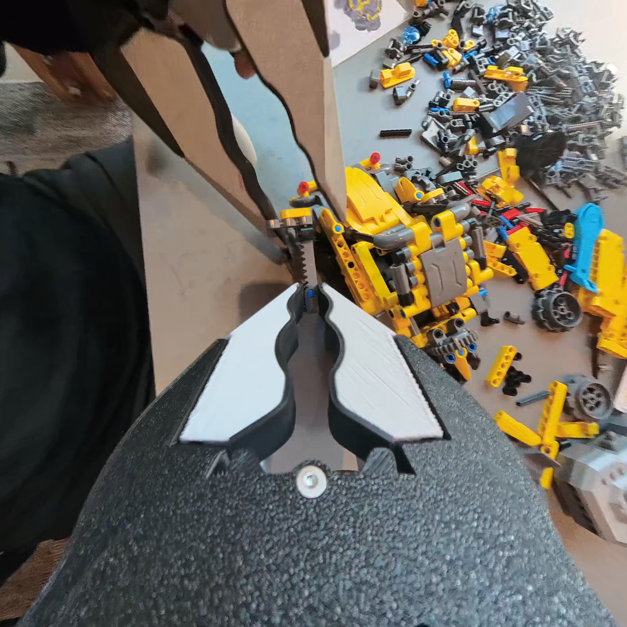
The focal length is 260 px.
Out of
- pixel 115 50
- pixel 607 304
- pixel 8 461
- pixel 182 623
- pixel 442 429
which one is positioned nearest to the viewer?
pixel 182 623

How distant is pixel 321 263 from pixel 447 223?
9.9 cm

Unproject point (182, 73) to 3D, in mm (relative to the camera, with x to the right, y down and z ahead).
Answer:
(-54, -98, 108)

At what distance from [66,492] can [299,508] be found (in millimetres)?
317

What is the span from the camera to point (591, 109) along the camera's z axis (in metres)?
0.268

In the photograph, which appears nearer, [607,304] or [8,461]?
[8,461]

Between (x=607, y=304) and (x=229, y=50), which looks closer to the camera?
(x=229, y=50)

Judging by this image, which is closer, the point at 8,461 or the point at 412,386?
the point at 412,386

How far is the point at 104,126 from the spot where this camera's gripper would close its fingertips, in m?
1.226

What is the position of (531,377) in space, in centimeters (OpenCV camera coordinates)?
(18.6, 5.4, 22.5)

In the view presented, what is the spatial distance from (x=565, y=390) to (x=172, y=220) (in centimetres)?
36.4

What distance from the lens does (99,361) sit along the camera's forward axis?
9.37 inches

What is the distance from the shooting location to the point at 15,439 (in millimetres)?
189

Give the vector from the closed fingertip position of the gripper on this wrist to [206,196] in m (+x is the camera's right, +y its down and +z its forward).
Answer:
(-0.091, -0.085, 0.071)

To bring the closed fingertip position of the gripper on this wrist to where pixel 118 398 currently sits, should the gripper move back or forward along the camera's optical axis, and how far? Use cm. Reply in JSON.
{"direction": "forward", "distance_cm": 10.7}

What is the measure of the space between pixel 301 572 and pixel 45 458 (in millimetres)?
279

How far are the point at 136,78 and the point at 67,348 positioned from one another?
0.210 metres

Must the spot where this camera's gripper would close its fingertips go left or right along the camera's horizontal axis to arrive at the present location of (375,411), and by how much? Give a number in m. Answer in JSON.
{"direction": "right", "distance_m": 0.017}

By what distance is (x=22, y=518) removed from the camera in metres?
0.221

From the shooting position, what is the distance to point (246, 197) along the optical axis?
131 mm

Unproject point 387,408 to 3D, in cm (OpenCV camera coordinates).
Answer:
(2.0, 2.6, 7.1)

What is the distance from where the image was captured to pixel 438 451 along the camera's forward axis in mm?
61

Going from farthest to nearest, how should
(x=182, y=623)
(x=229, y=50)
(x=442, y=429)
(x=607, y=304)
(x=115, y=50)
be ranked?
1. (x=607, y=304)
2. (x=229, y=50)
3. (x=115, y=50)
4. (x=442, y=429)
5. (x=182, y=623)

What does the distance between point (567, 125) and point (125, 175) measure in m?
0.487

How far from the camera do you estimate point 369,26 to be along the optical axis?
0.263m

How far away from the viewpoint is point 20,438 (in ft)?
0.628

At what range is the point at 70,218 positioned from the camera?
0.259 metres
